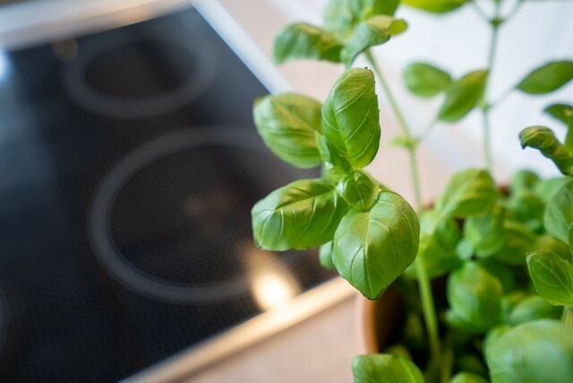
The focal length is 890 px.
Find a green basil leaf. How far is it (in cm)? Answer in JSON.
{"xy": [376, 244], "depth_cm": 39.9}
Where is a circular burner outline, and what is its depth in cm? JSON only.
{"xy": [118, 183], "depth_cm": 79.2}
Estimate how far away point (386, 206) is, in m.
0.414
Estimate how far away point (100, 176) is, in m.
0.798
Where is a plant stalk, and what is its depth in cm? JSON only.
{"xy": [416, 190], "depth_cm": 56.4}
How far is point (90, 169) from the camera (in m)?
0.805
